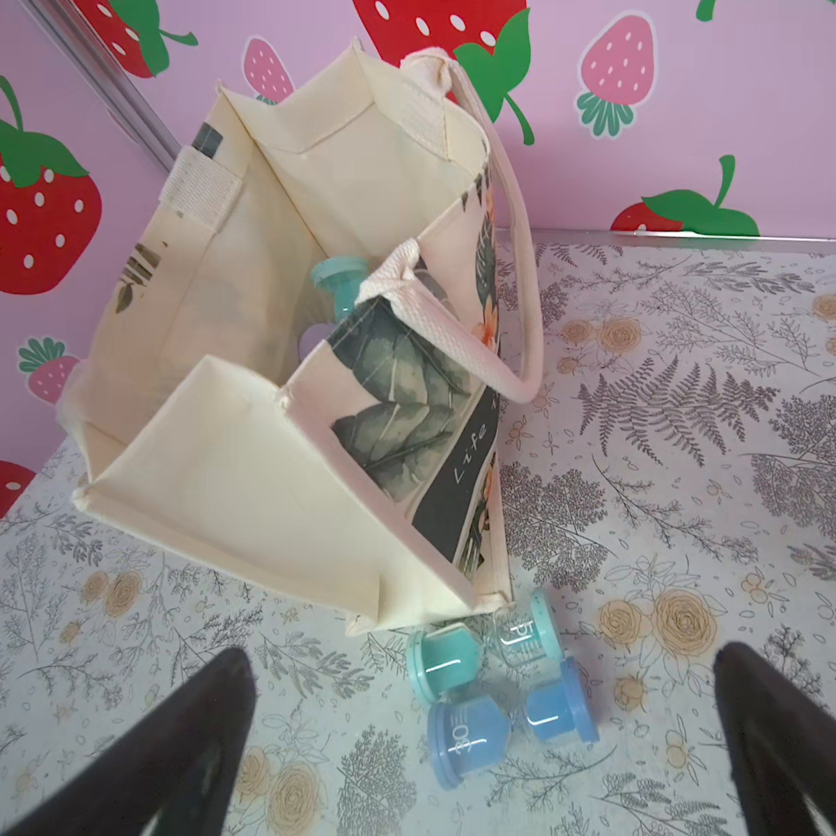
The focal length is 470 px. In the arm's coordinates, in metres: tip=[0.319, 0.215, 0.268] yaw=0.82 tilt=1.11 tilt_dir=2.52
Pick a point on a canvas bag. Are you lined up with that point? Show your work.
Canvas bag: pixel (259, 462)
Going straight down, the gripper lands at: (581, 744)
Offset right in the image ≈ -0.122 m
Offset up in the image ≈ 0.094 m
Image right, in the arm's axes = (cos(yaw), sin(yaw)) = (cos(0.82), sin(0.82)) = (0.682, 0.731)
Image up, in the arm's axes = (-sin(yaw), cos(yaw)) = (-0.731, 0.682)
Move = offset right × image right + offset up × image up = -0.122 × (0.682, 0.731) + 0.094 × (-0.731, 0.682) = (-0.152, -0.025) m
Goal = tip + move = (0.319, 0.215) + (-0.152, -0.025) = (0.167, 0.190) m
Distance to move = √((-0.152)² + (-0.025)²) = 0.154 m
Lined up (within 0.02 m)? 0.154 ≥ 0.02, so no
